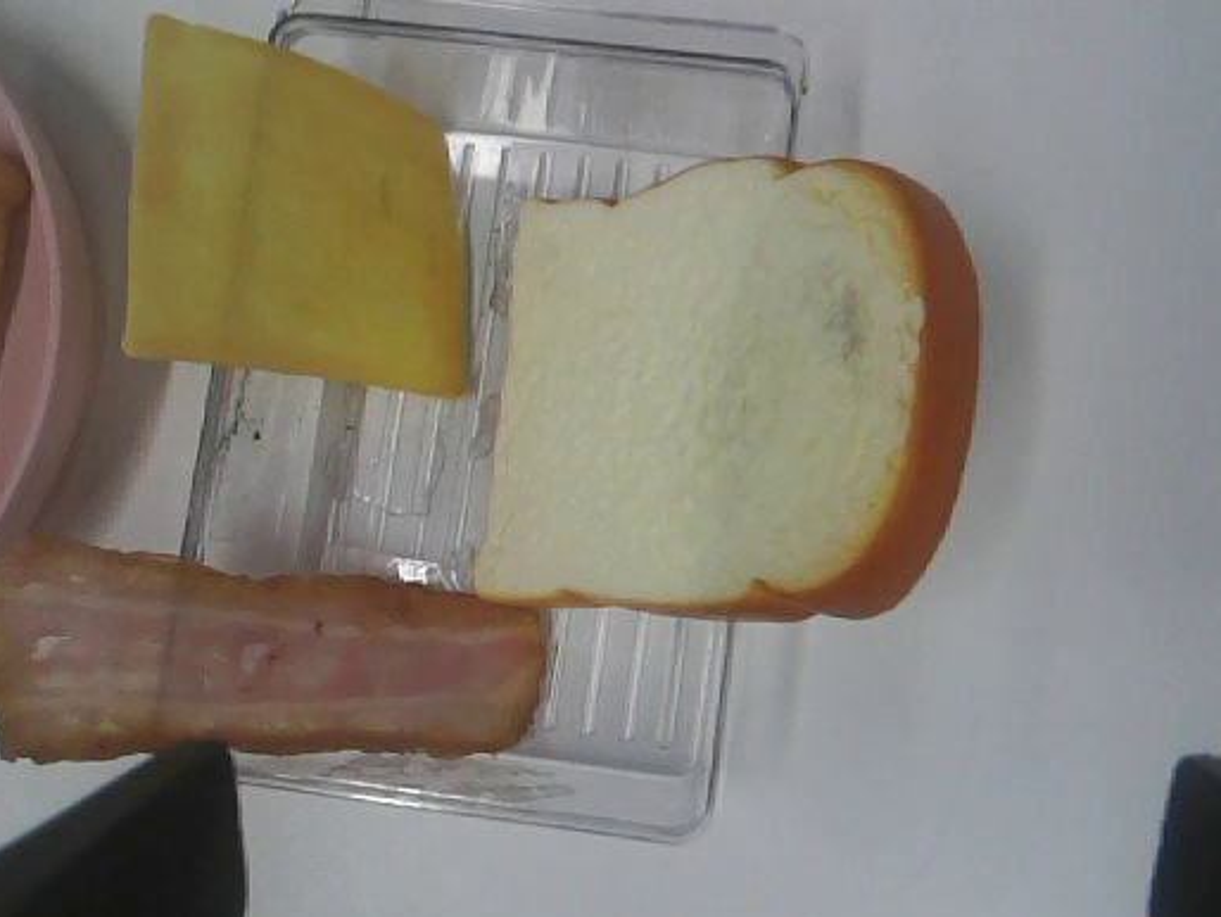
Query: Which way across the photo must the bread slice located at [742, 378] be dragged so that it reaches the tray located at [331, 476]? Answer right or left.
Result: left
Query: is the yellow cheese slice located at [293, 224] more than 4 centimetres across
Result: yes
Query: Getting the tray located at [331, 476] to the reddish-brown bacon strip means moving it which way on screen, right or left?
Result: left
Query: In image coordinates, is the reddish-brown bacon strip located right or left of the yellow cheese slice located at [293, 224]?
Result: left
